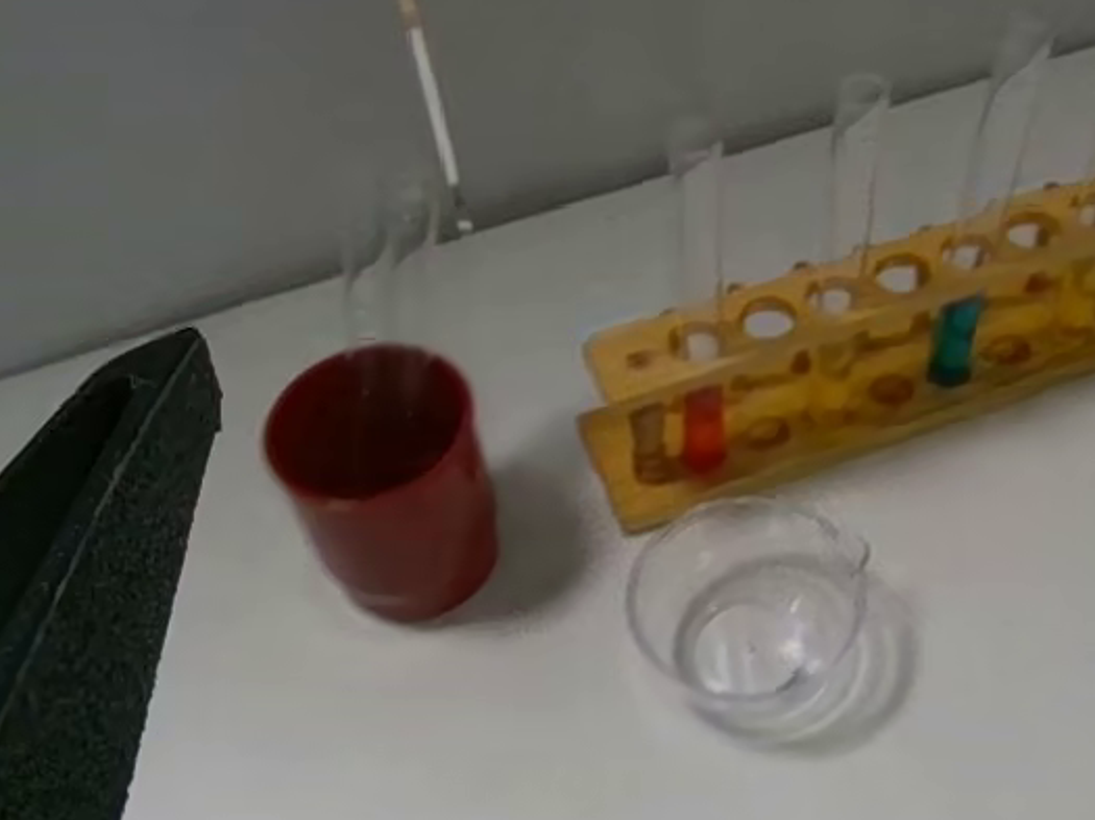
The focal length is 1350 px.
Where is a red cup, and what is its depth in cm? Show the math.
Position in the image: (368, 430)
Opposite edges: (333, 355), (457, 603)
Apparent size = sqrt((457 - 333)**2 + (603 - 355)**2) = 277 px
Physical size ~ 11.0 cm
Depth = focal length * physical size / apparent size = 1350 * 11.0 / 277 = 53.6 cm
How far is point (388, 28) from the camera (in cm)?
62.6
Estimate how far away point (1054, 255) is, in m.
0.524
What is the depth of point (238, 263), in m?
0.695
